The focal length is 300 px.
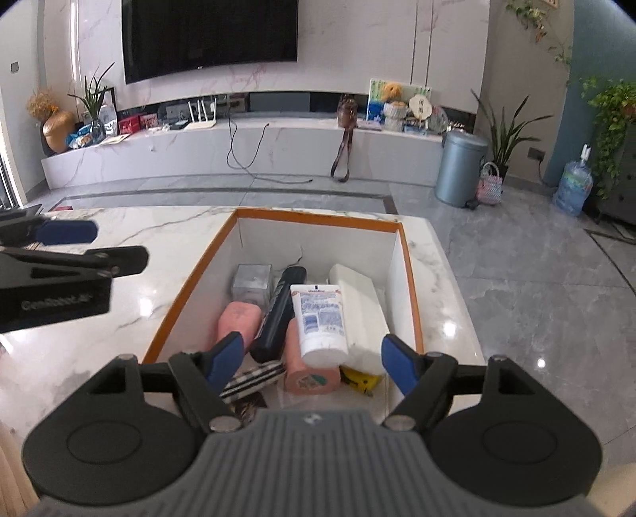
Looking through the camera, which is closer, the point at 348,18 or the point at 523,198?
the point at 348,18

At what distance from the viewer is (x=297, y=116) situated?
5.750 ft

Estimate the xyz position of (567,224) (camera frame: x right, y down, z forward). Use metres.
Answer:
(1.810, -0.304, 1.539)

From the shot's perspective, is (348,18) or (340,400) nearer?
(340,400)

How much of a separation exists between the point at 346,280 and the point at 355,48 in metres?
1.713

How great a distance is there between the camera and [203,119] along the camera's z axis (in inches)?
66.60

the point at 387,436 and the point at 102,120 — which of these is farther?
the point at 102,120

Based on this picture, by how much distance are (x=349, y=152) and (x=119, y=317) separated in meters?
1.552

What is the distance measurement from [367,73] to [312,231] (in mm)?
1656

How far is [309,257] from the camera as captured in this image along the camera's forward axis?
409 millimetres

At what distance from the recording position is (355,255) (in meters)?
0.398

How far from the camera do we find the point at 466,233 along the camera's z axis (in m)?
1.342

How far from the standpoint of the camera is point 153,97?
5.412 ft

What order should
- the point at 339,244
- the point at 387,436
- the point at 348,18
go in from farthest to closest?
the point at 348,18 → the point at 339,244 → the point at 387,436

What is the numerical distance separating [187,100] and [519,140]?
220.0 centimetres

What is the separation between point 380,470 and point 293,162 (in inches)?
70.60

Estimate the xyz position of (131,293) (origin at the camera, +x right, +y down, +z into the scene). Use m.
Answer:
(-0.291, 0.042, 0.410)

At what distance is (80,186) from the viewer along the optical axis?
5.887ft

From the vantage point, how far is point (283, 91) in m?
1.654

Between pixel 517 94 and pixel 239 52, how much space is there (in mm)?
1869

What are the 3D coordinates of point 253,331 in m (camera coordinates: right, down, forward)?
(-0.069, 0.071, 0.326)

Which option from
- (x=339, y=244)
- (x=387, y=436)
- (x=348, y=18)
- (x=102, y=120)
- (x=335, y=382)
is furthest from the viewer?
(x=102, y=120)

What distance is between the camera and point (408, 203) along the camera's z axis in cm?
153.9
